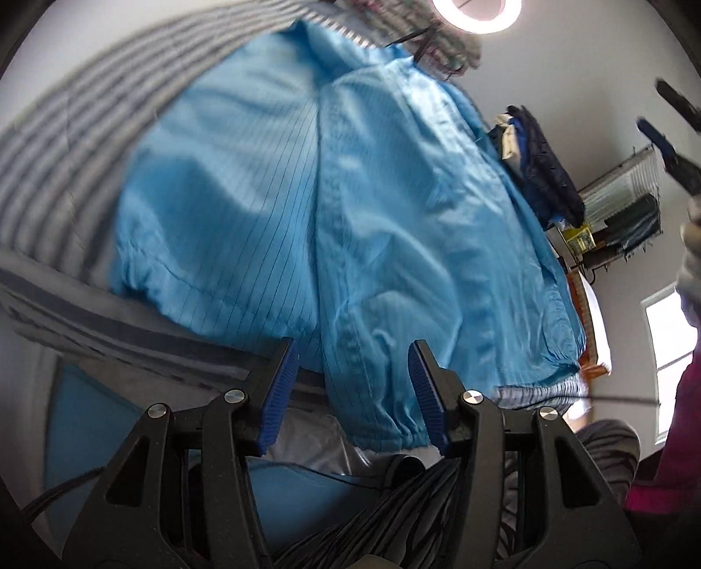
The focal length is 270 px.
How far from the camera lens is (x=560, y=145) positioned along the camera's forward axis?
158.4 cm

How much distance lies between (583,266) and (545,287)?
3173mm

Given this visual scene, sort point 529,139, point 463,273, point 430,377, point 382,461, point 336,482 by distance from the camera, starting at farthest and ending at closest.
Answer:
1. point 529,139
2. point 382,461
3. point 336,482
4. point 463,273
5. point 430,377

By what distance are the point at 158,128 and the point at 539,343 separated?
48.9 cm

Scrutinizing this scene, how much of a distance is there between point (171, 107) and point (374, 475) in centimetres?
53.4

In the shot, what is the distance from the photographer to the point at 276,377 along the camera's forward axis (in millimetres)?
91

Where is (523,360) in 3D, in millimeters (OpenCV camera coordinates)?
(211, 101, 273)

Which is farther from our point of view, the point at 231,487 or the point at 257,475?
the point at 257,475

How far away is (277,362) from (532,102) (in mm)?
2296

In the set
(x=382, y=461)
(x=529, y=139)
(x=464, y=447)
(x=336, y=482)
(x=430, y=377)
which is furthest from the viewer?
(x=529, y=139)

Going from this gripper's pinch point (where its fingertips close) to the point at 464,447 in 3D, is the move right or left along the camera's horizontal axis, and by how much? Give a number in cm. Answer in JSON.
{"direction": "right", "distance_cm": 3.5}

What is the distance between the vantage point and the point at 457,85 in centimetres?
129.7

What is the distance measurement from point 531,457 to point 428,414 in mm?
42

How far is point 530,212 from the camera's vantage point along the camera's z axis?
0.51 m

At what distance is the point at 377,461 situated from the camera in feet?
1.28

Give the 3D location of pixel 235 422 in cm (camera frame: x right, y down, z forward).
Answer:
(-3.6, 4.5, 6.9)

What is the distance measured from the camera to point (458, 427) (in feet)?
0.23

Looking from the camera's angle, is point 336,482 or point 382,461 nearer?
point 336,482

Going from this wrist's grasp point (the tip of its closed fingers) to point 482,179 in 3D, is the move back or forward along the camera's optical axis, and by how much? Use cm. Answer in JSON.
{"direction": "forward", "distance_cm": 31.8}

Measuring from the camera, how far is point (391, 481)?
0.37 m

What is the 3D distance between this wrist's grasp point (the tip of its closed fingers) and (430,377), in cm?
4.8

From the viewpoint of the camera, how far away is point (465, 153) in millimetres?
445

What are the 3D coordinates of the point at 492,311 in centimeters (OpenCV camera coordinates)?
(14.7, 3.5, 25.4)

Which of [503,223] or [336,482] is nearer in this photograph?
[336,482]

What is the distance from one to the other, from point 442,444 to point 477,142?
0.69 m

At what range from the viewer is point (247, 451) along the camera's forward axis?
6.5 cm

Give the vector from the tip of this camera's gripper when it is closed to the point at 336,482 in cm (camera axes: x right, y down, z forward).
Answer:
(-2.3, 27.4, 19.3)
